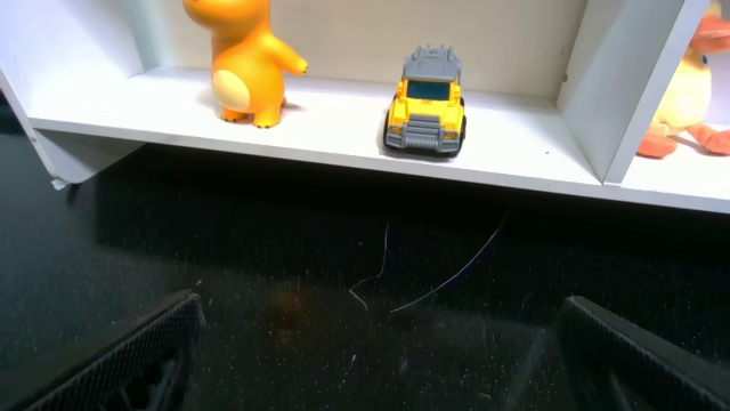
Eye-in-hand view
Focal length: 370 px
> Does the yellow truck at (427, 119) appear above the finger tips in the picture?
Yes.
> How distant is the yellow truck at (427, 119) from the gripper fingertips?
20.0 centimeters from the fingertips.
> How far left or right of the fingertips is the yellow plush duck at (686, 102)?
25.2 centimeters right, approximately.
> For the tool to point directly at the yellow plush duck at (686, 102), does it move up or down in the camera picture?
Go up to aim at the yellow plush duck at (686, 102).
